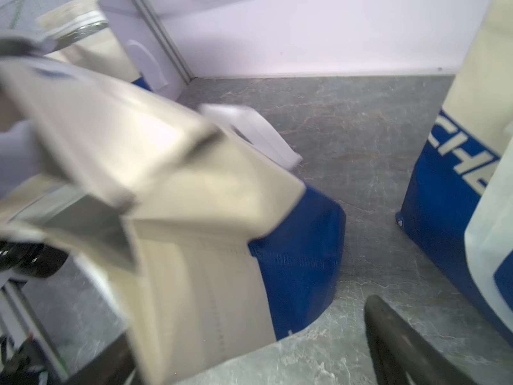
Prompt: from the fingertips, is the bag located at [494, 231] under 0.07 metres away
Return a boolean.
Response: False

